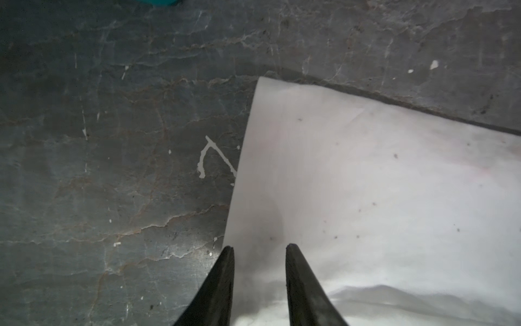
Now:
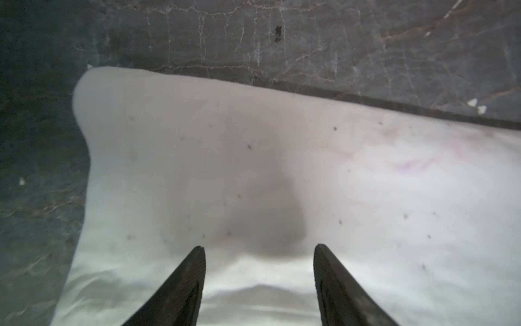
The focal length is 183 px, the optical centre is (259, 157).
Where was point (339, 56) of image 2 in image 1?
out of view
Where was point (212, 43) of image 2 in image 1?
out of view
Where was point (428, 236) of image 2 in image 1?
out of view
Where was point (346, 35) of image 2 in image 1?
out of view
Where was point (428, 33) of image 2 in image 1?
out of view
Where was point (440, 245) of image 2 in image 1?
out of view
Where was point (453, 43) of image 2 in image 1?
out of view
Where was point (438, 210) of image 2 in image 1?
out of view
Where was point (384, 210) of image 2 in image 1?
out of view
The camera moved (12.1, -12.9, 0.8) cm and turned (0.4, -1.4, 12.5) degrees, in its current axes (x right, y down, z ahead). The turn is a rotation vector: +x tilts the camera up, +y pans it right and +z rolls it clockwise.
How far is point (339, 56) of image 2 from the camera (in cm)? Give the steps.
In image 1: out of view, so can't triangulate
Depth: about 11.1 cm
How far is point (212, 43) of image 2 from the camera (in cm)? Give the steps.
In image 1: out of view, so can't triangulate
Depth: about 11.0 cm
